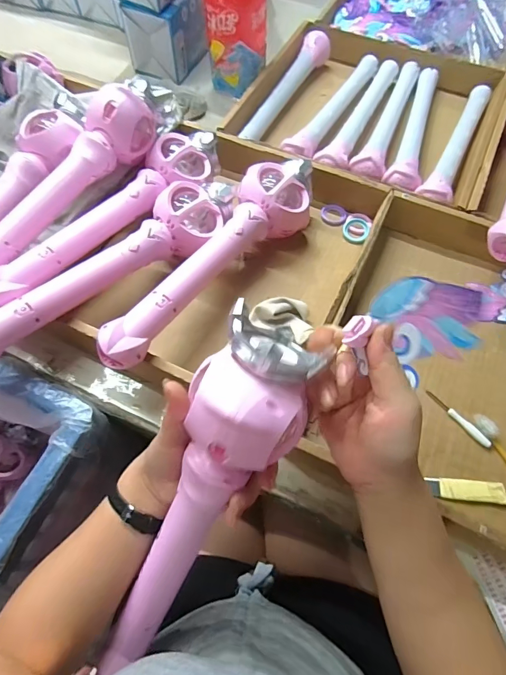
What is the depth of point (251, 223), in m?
0.436
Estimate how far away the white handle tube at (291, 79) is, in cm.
68.0
